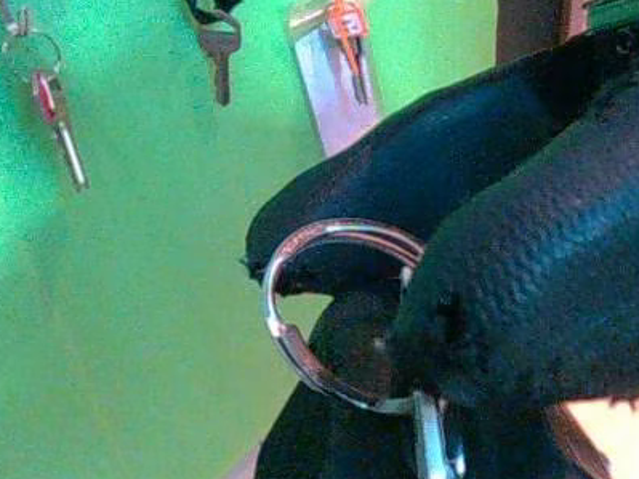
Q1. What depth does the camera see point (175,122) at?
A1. roughly 29.9 cm

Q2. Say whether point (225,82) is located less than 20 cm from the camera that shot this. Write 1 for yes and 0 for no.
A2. 0

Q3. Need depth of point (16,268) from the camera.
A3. roughly 26.1 cm

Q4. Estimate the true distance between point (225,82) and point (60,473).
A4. roughly 19.9 cm

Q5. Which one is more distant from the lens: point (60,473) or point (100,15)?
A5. point (60,473)

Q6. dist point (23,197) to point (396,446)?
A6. roughly 22.7 cm

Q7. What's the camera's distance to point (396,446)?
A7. roughly 6.8 cm

